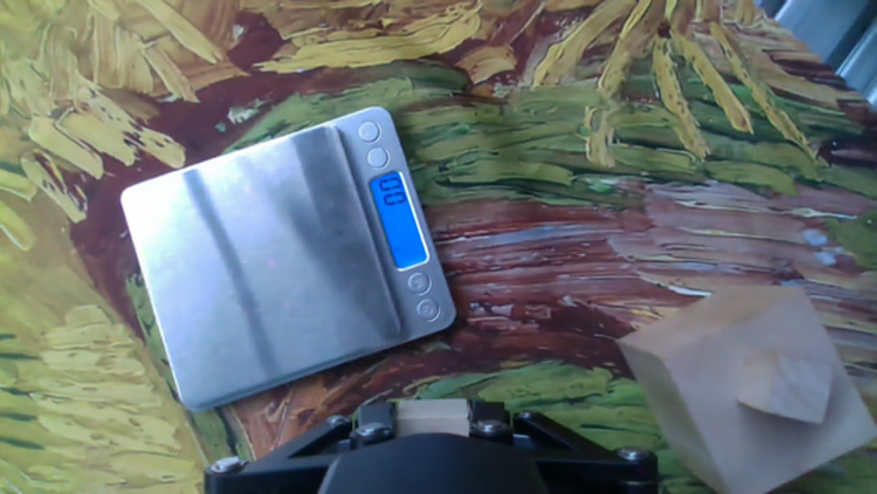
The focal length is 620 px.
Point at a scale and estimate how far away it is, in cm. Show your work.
Location: (261, 261)
Edges: (150, 303), (422, 214)
Size in the image = √((422 - 150)² + (303 - 214)²) = 286 px
Physical size ≈ 12.5 cm
Distance = focal length · physical size / size in the image = 620 · 12.5 / 286 = 27.1 cm
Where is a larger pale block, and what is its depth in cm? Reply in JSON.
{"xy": [747, 383], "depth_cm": 21.3}
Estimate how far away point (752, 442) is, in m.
0.22
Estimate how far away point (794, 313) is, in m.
0.22
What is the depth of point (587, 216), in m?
0.28
